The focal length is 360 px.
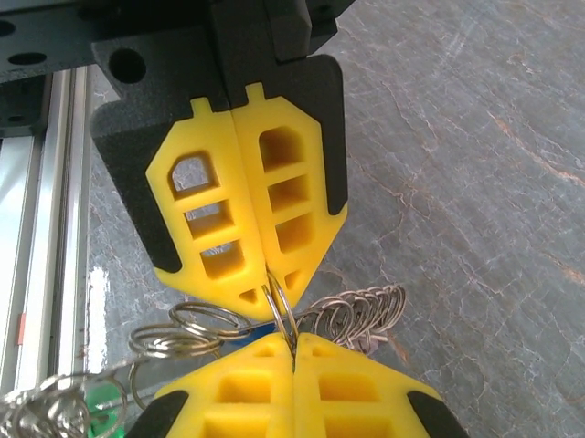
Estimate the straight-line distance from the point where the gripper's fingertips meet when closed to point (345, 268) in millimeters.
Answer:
172

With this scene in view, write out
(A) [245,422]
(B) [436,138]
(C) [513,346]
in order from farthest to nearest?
1. (B) [436,138]
2. (C) [513,346]
3. (A) [245,422]

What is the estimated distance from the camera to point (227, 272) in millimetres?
92

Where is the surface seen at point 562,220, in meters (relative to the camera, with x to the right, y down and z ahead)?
(0.237, 0.004, 0.315)

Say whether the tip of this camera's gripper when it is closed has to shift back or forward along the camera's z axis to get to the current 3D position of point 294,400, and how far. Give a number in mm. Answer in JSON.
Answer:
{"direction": "back", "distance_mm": 32}

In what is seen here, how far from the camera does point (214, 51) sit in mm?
69

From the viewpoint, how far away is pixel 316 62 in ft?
0.248

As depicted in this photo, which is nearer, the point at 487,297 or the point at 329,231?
the point at 329,231

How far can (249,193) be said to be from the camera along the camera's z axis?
8.2cm

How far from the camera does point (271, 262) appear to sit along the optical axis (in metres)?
0.094

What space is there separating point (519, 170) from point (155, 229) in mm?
362

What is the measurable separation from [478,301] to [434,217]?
0.074 m

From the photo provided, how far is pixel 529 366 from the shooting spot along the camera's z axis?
0.796 feet

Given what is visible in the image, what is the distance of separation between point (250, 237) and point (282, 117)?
0.030 metres

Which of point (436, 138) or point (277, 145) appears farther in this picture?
point (436, 138)

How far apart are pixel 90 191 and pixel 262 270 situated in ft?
0.749

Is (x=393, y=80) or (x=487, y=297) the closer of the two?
(x=487, y=297)

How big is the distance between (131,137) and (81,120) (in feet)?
0.923

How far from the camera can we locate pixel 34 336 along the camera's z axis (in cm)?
21.3

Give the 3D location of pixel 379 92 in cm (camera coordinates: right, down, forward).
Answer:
(8.7, -12.9, 37.1)

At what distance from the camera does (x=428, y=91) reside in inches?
15.08

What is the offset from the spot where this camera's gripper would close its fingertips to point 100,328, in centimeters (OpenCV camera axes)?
(-12.1, 3.4, 12.5)

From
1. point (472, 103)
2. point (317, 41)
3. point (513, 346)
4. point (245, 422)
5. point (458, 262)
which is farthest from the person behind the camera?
point (472, 103)

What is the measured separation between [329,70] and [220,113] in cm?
2.6

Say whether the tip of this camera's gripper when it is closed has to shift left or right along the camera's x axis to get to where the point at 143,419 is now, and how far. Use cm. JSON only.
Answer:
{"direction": "left", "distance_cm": 2.5}

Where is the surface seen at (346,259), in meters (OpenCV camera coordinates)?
(0.038, 0.032, 0.266)

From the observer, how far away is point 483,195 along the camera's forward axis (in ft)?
1.040
